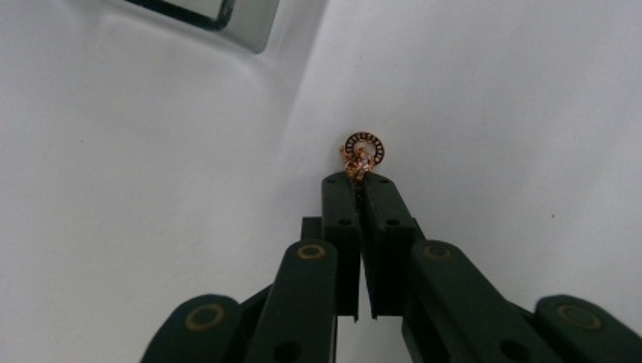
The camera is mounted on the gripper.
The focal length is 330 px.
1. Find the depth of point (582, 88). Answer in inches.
~3.8in
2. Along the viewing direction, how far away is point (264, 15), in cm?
~8.1cm
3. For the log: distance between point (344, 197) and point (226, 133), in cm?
~4.7cm
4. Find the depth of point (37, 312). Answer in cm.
~12.6cm
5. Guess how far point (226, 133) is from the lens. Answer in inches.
~4.1in
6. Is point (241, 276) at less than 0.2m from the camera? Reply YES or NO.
YES
